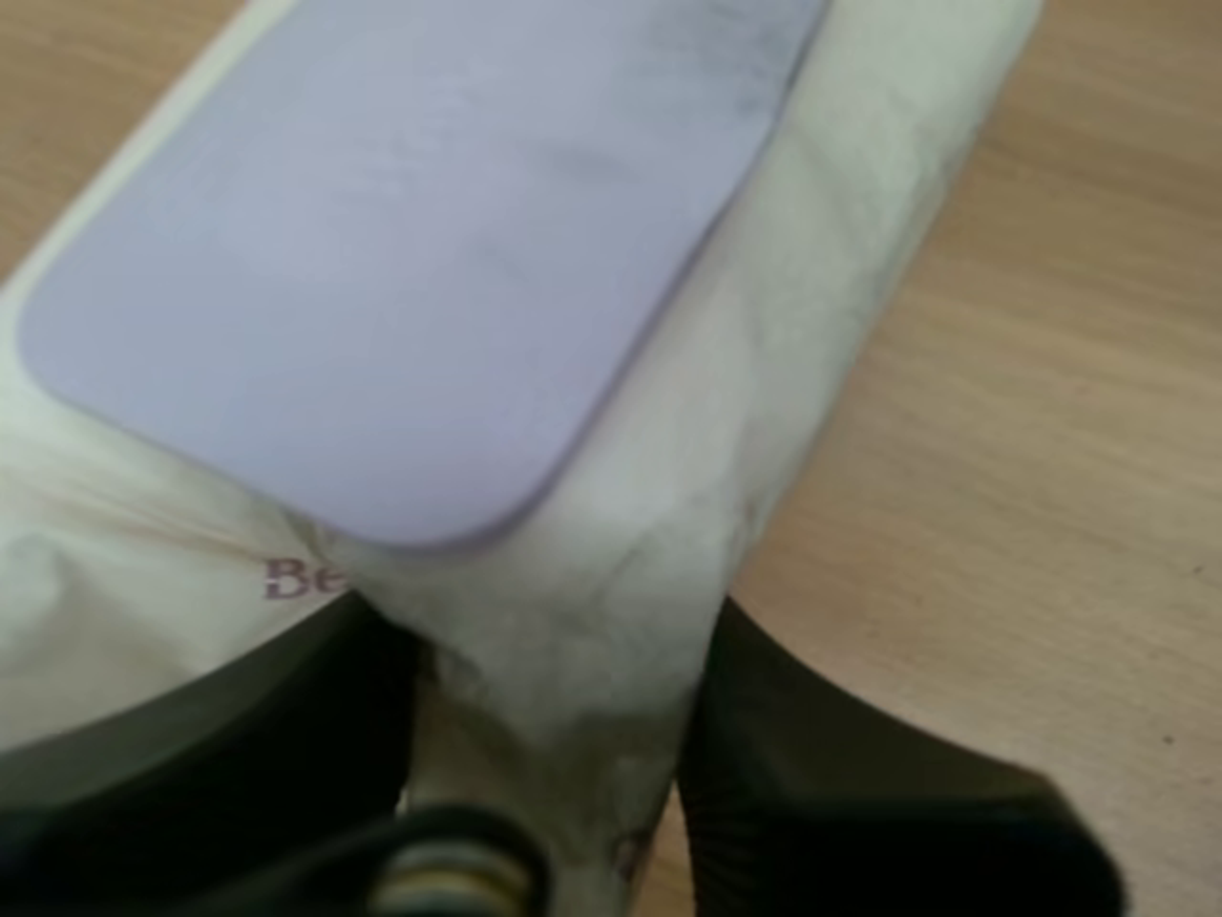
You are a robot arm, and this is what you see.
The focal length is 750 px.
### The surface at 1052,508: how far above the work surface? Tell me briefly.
It's 0.0 centimetres up.

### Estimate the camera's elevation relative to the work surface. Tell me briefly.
It's 14.6 centimetres up.

